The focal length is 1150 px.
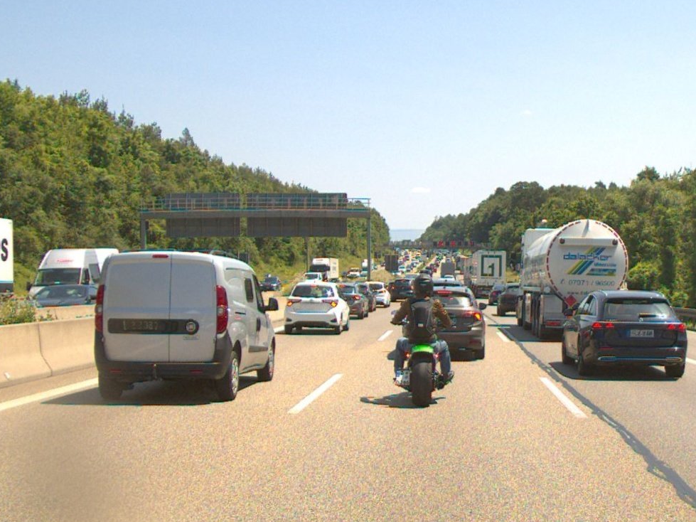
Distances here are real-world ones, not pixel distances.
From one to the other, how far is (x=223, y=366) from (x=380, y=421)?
258 cm

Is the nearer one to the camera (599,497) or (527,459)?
(599,497)

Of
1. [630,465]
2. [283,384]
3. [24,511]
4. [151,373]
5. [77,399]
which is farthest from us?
[283,384]

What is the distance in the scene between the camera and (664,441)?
11260 millimetres

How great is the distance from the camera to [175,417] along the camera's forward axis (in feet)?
44.1

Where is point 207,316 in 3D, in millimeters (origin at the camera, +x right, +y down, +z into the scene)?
(-1741, 665, 14621)

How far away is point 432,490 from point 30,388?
9887 millimetres

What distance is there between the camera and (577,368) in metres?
21.8

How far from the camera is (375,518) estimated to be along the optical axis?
299 inches

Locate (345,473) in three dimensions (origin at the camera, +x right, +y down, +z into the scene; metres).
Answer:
(-0.02, 1.65, 9.34)

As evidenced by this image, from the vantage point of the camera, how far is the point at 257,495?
848cm

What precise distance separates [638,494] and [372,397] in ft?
24.6

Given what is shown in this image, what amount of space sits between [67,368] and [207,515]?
1252cm

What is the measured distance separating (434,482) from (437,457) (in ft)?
4.49

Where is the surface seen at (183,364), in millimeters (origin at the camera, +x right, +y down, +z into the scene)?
(-2023, 1230, 14567)

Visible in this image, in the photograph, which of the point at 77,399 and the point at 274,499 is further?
the point at 77,399

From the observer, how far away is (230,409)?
47.0ft

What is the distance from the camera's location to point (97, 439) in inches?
457

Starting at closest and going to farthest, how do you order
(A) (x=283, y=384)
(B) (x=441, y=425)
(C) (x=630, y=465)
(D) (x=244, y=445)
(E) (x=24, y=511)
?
(E) (x=24, y=511) < (C) (x=630, y=465) < (D) (x=244, y=445) < (B) (x=441, y=425) < (A) (x=283, y=384)

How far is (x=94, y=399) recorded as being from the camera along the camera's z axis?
15.6m

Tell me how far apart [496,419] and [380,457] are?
126 inches

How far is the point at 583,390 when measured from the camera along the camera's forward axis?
16994mm
